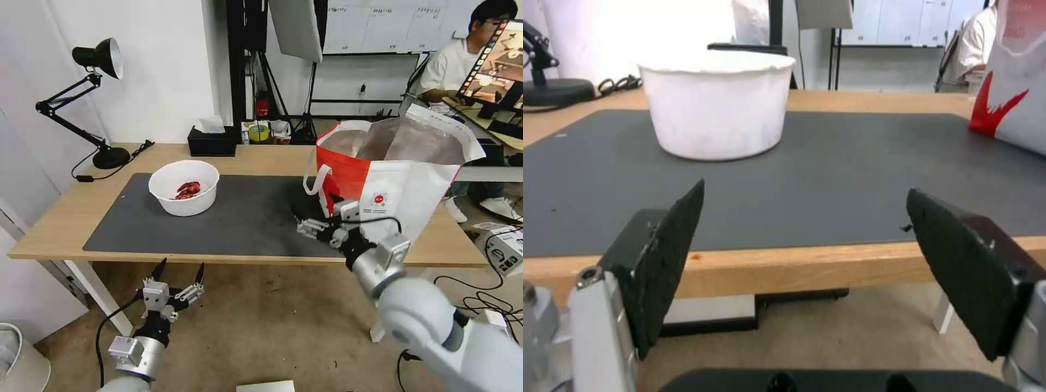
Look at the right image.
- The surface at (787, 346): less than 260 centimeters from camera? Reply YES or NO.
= YES.
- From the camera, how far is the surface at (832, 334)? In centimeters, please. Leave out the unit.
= 113.8
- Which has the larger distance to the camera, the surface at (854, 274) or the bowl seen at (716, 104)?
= bowl seen at (716, 104)
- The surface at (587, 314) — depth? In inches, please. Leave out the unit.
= 2.6
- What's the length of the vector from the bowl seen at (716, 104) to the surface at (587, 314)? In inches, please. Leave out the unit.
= 11.0
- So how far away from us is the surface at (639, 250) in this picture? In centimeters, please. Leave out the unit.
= 8.3
